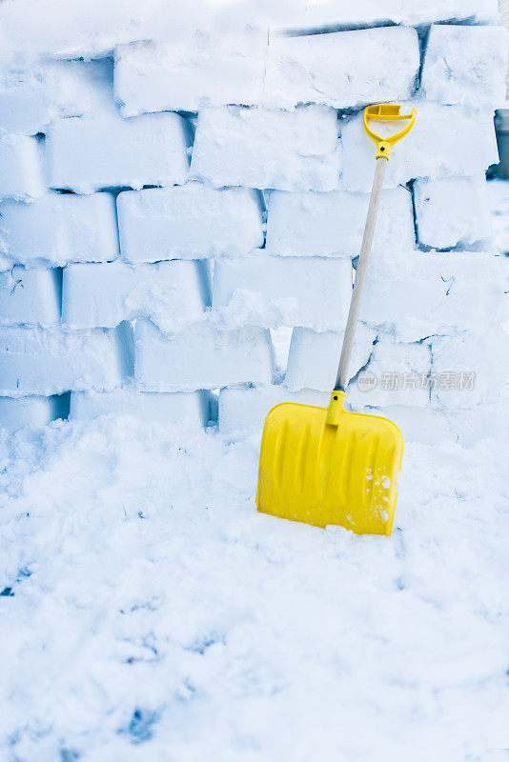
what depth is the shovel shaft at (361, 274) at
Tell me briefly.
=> The shovel shaft at (361, 274) sits about 205 cm away.
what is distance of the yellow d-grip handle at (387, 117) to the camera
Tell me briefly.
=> Roughly 209 cm from the viewpoint.
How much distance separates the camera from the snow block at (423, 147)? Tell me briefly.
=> Looks like 217 cm.
